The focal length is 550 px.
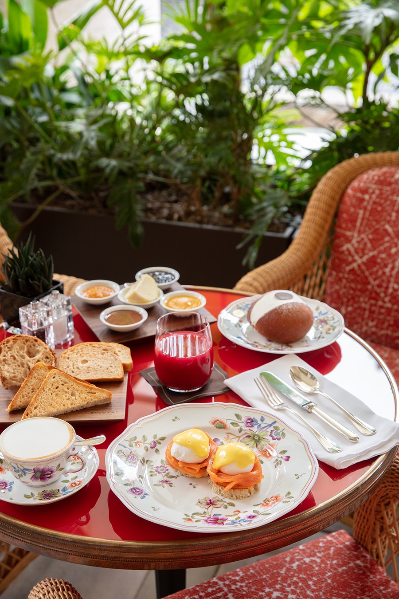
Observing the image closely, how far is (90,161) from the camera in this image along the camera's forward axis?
301 centimetres

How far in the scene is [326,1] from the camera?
94.7 inches

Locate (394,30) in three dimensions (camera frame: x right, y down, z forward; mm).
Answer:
(817, -1124, 2295)

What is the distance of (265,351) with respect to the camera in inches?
48.8

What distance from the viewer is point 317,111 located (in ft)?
13.8

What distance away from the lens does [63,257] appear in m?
3.14

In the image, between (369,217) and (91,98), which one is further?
(91,98)

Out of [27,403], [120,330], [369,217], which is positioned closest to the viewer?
[27,403]

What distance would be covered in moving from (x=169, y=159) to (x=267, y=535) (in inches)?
85.9

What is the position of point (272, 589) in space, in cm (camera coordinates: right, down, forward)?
(14, 54, 102)

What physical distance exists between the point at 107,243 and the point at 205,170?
723mm

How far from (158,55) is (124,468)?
7.32ft

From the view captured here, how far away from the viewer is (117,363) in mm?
1127

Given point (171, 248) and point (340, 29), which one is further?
point (171, 248)

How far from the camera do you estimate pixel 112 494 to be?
2.79 ft

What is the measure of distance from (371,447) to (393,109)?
184cm

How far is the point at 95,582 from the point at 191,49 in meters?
2.19

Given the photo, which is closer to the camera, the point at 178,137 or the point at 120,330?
the point at 120,330

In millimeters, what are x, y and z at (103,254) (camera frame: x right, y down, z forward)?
(-537, -253, 3080)

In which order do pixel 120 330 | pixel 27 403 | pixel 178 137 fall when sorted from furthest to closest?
pixel 178 137 → pixel 120 330 → pixel 27 403

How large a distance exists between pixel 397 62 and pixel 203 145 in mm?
925

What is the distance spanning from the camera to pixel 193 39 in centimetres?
251

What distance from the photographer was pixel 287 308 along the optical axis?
1267 millimetres
